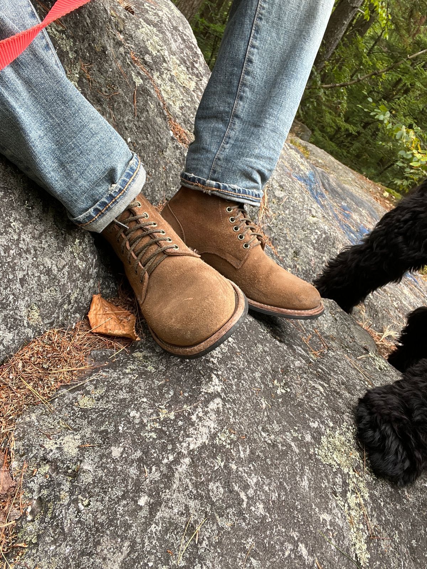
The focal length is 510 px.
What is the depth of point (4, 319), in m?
0.537
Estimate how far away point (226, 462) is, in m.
0.525
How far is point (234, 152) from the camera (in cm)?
65.1
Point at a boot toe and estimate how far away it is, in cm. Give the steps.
Position in the image: (192, 306)
Edges: (161, 338), (222, 276)
Size in pixels = sqrt((222 - 161)**2 + (338 - 276)**2) = 87 px
Actual size ~ 9.8 cm
Distance from the camera = focal length * actual size / size in pixels = 510 * 9.8 / 87 = 57.4 cm
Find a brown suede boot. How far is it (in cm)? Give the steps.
Position in the image: (173, 284)
Edges: (121, 213), (219, 344)
Size in pixels = sqrt((219 - 121)**2 + (344 - 213)**2) = 164 px
Actual size ~ 19.3 cm
Distance from the camera = focal length * actual size / size in pixels = 510 * 19.3 / 164 = 60.0 cm
